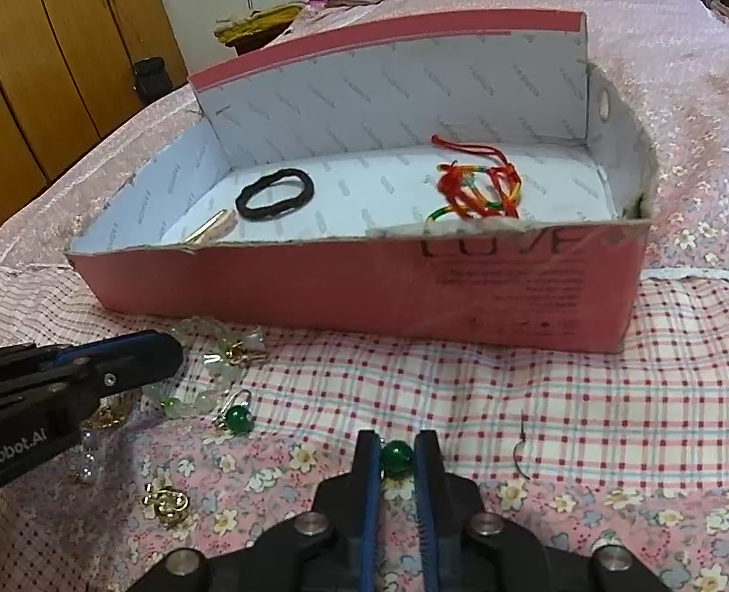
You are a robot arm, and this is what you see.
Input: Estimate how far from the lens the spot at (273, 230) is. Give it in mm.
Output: ~225 mm
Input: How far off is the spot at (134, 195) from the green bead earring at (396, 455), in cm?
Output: ~23.8 cm
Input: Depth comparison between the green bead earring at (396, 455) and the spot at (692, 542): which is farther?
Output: the green bead earring at (396, 455)
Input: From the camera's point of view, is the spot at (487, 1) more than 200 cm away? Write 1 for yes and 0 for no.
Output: 0
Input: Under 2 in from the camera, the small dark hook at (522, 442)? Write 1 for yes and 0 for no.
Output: 0
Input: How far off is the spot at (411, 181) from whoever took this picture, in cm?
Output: ~22.6 cm
